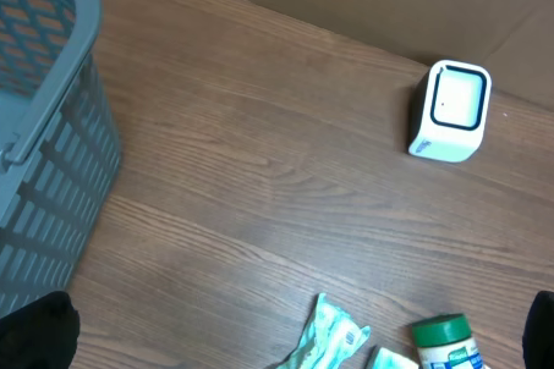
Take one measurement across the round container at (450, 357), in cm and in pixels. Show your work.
Actual span ≈ 6.5 cm
Opposite edges: (423, 368), (478, 349)
Span in pixels = sqrt((478 - 423)^2 + (368 - 349)^2) = 58 px
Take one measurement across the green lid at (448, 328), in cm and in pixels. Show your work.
Actual span ≈ 6.3 cm
Opposite edges: (415, 337), (467, 324)
Span in pixels = sqrt((467 - 415)^2 + (337 - 324)^2) = 54 px
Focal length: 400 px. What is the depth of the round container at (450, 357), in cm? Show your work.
Depth = focal length * actual span / span in pixels = 400 * 6.5 / 58 = 44.8 cm
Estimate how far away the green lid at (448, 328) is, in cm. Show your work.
Depth = focal length * actual span / span in pixels = 400 * 6.3 / 54 = 46.7 cm
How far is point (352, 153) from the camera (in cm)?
59.0
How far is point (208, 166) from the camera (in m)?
0.559
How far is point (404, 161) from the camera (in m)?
0.595
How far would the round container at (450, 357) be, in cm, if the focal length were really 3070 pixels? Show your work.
Depth = focal length * actual span / span in pixels = 3070 * 6.5 / 58 = 344.1 cm
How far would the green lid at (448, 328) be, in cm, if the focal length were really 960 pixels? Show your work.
Depth = focal length * actual span / span in pixels = 960 * 6.3 / 54 = 112.0 cm
